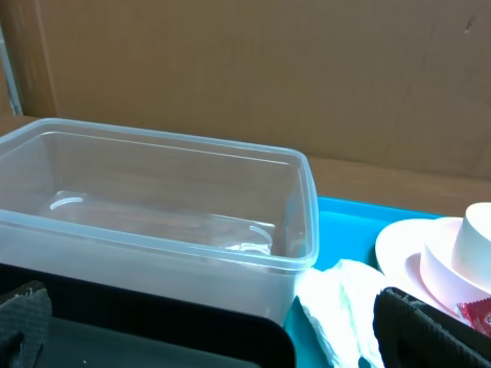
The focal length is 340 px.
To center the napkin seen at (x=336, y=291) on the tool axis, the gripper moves 9.2 cm right and 11.3 cm down.
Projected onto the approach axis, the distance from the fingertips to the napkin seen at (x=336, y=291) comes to 12.0 cm.
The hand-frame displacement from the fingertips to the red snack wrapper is 19.9 cm right, 12.3 cm down and 10.8 cm forward.
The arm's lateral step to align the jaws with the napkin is 9.2 cm right.
